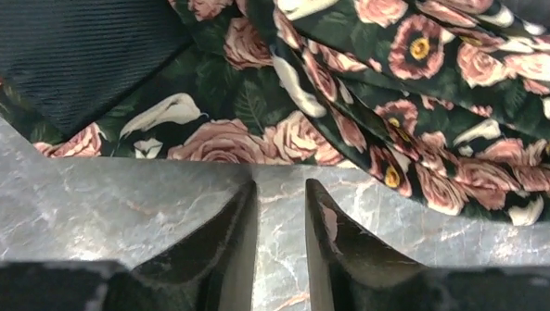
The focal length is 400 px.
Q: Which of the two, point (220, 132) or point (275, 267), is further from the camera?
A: Point (275, 267).
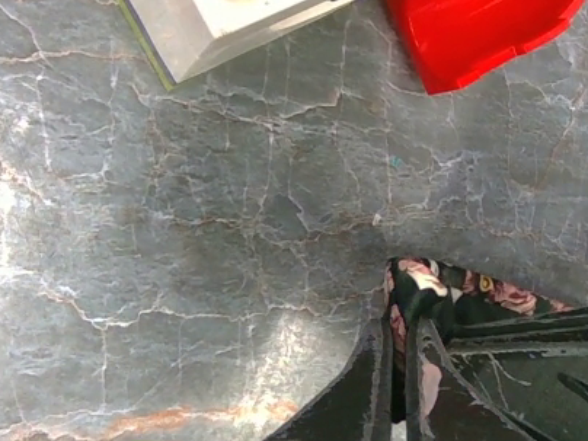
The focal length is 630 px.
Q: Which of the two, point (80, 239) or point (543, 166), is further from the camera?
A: Point (543, 166).
